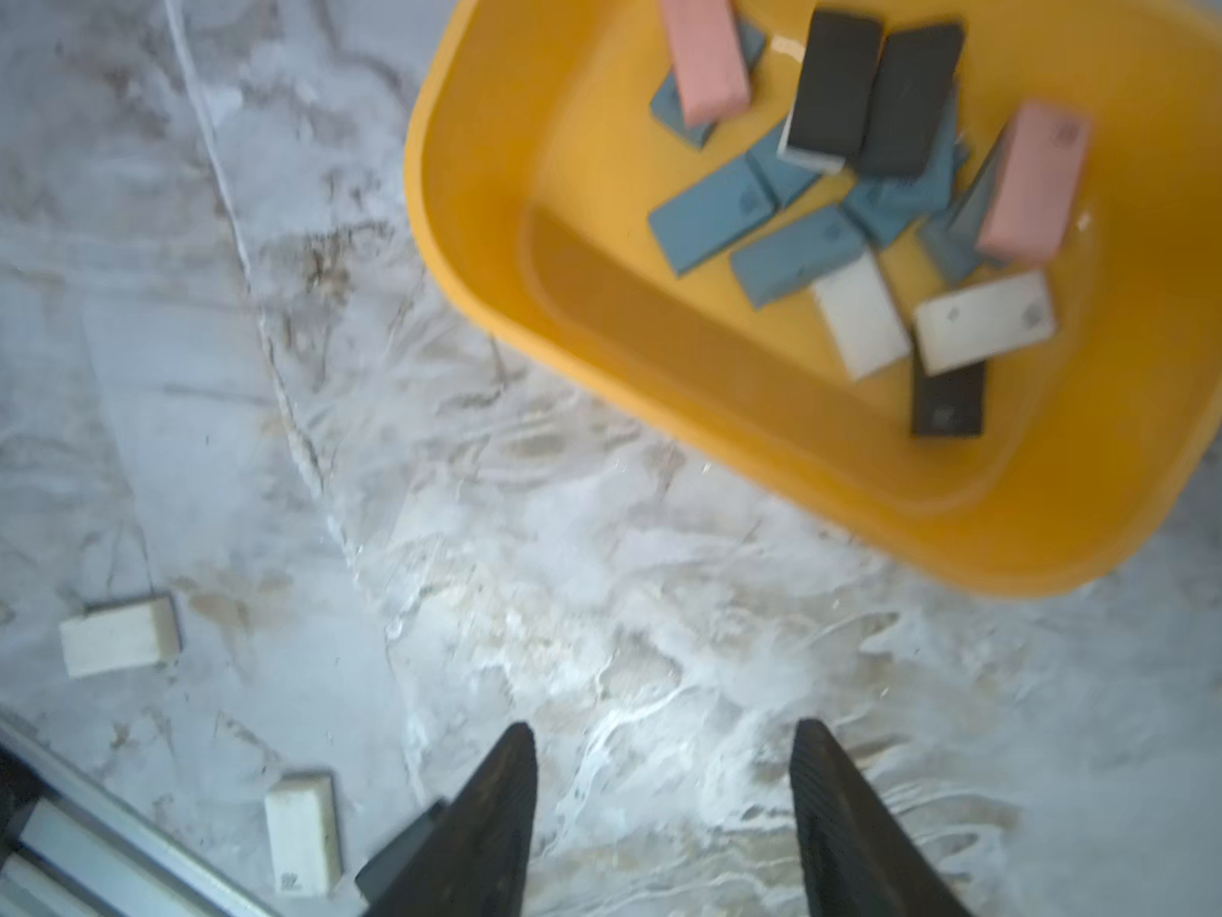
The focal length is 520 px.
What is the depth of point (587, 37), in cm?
20.0
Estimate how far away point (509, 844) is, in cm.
7.9
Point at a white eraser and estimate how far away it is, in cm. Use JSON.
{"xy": [129, 635], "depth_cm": 22.3}
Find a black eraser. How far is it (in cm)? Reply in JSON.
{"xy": [908, 93], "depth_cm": 17.4}
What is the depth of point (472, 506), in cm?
22.3
